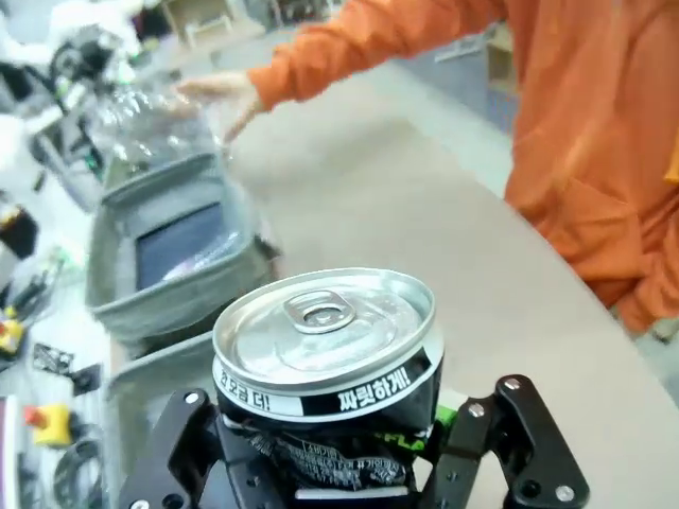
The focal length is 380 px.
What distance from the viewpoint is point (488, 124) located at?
7.504 ft

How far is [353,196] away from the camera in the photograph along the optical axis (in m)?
0.563

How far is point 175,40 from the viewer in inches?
91.17

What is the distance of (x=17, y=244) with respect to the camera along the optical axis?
4.953ft

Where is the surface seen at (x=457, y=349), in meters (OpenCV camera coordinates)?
(0.121, 0.089, 0.382)

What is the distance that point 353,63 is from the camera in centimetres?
50.3

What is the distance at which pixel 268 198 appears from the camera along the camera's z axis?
601 millimetres

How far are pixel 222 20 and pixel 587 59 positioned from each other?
2261mm

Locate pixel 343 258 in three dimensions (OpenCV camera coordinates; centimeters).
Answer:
(0.3, -0.7, 49.1)

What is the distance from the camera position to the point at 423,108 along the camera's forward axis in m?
2.558

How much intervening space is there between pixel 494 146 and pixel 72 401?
2313 mm

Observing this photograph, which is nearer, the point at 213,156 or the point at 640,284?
the point at 640,284

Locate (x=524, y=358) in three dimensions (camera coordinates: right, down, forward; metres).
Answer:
(0.188, 0.098, 0.356)

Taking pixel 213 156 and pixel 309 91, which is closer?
pixel 309 91

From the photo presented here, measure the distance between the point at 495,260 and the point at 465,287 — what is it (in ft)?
0.187

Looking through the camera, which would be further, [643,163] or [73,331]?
[73,331]

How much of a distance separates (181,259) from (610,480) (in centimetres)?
60.8

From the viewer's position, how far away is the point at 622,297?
42.2 centimetres

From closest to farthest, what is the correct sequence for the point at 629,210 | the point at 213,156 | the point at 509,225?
the point at 629,210 → the point at 509,225 → the point at 213,156

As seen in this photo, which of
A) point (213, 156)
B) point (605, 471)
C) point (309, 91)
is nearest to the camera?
point (605, 471)

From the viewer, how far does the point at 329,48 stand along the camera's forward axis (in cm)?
48.0

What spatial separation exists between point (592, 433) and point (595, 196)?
27.0 centimetres

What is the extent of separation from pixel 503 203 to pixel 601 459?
0.351 m
